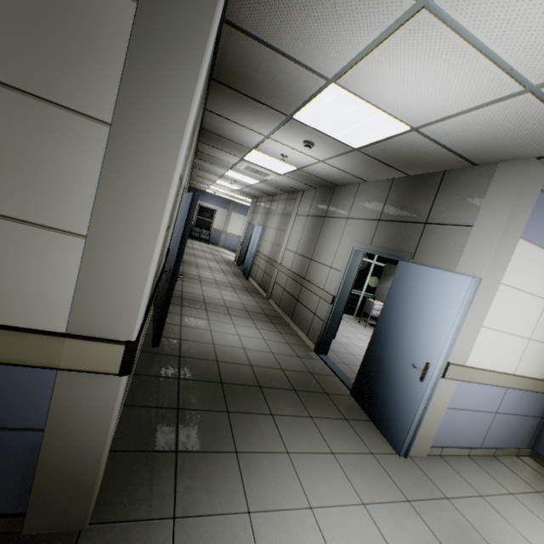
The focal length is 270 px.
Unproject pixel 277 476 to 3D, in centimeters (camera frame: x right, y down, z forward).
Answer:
(5, 168, 223)

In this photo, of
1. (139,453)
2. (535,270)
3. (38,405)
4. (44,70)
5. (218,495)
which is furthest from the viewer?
(535,270)

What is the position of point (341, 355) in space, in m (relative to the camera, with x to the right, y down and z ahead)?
(1.38, 1.67, 5.42)

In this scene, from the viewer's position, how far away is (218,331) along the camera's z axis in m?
4.72

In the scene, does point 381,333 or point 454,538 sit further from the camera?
point 381,333

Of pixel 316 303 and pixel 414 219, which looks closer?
pixel 414 219

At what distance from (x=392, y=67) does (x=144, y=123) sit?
1.87m

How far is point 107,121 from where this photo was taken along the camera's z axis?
1166 millimetres

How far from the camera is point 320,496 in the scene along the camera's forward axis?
217cm

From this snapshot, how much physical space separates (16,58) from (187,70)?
0.63 meters

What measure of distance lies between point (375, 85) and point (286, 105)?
1122mm

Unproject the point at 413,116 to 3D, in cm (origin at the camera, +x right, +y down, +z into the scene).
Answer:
(131, -144, 251)

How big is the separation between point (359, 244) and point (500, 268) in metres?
2.10

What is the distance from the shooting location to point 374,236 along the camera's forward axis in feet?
14.5

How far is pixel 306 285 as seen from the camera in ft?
19.8

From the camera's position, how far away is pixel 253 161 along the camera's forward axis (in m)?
6.08

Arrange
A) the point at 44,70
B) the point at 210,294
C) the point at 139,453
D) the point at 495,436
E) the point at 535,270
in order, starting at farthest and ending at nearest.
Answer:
the point at 210,294 > the point at 495,436 > the point at 535,270 > the point at 139,453 > the point at 44,70

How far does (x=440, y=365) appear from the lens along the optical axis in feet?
9.13

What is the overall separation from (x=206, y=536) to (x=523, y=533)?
2856mm

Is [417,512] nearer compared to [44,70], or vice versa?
[44,70]

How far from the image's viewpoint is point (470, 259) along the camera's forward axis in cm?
288

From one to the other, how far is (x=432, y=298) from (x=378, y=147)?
194 cm

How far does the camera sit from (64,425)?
4.46 ft
